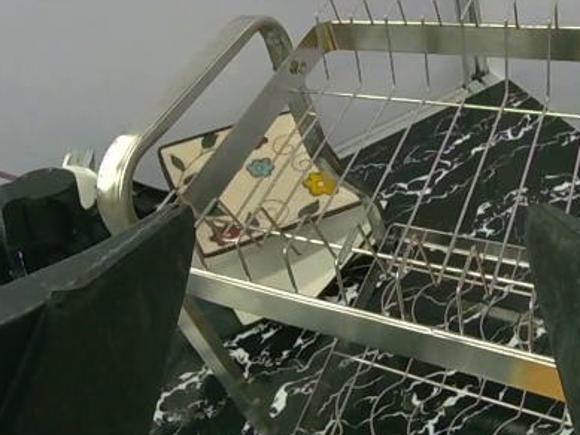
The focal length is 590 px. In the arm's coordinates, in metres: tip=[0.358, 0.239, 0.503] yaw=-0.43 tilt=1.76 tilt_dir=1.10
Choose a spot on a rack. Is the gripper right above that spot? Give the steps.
Rack: at (410, 350)
Where the gripper would land: below the image
Gap right in the image ≈ -0.003 m
Gap up in the image ≈ 0.048 m
Image right, in the arm's axes = (cos(yaw), sin(yaw)) = (cos(-0.43), sin(-0.43)) = (0.909, -0.417)
Image up, in the arm's axes = (-sin(yaw), cos(yaw)) = (0.417, 0.909)
Move = gap right · image right + gap up · image up = -0.003 · (0.909, -0.417) + 0.048 · (0.417, 0.909) = (0.017, 0.045) m
New position = tip + move = (0.358, 0.239) + (0.017, 0.045) = (0.375, 0.284) m
Length of the move = √(0.017² + 0.045²) = 0.048 m
Lined up (within 0.02 m)? 0.048 ≥ 0.02, so no
